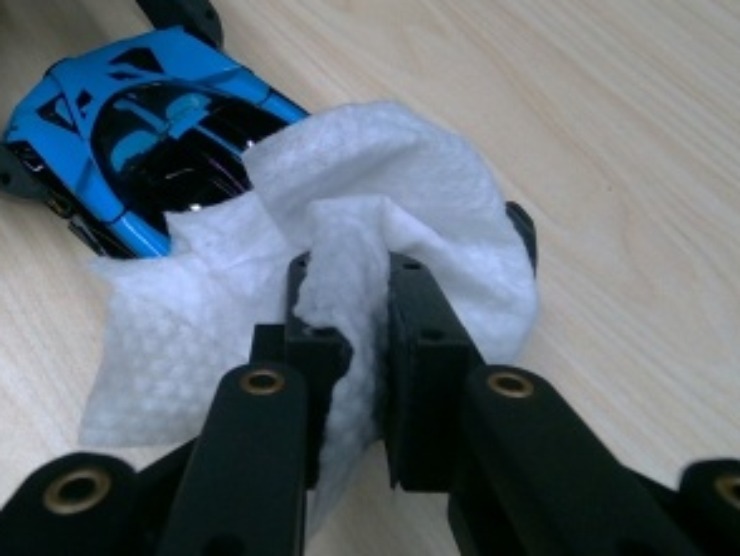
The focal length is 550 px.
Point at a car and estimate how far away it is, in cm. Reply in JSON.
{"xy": [142, 116], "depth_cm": 14.8}
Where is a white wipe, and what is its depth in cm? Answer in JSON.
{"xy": [376, 184], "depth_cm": 8.9}
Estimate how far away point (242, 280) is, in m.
0.094
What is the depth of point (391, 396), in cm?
8.1
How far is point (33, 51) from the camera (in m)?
0.191
